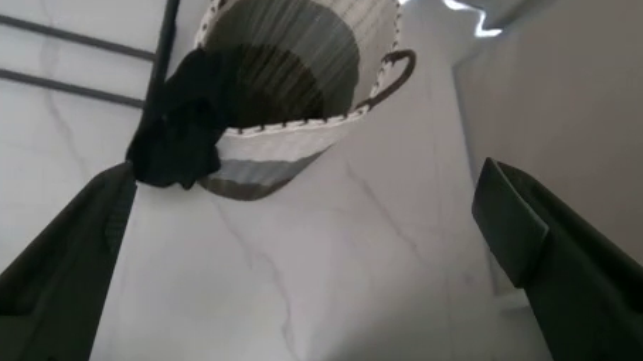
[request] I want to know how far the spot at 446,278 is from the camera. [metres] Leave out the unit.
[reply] 1.257
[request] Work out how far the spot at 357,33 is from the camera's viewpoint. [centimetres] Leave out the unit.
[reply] 101.0
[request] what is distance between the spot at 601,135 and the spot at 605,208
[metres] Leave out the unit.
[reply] 0.180
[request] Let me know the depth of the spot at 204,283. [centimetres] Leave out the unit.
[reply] 97.2
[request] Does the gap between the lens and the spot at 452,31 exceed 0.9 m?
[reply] Yes.
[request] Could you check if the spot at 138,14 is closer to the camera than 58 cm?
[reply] No.
